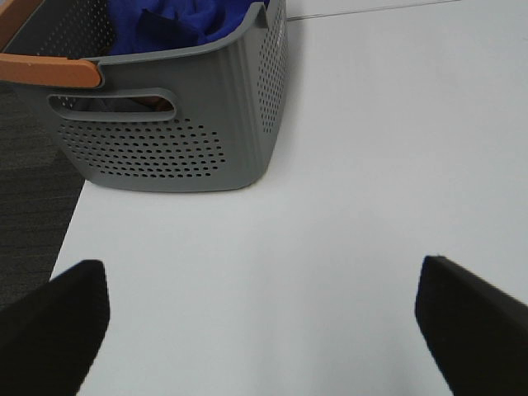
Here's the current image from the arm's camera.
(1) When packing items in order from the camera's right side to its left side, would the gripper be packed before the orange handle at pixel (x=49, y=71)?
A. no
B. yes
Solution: B
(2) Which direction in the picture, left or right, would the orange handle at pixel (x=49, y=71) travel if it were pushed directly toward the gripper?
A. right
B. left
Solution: A
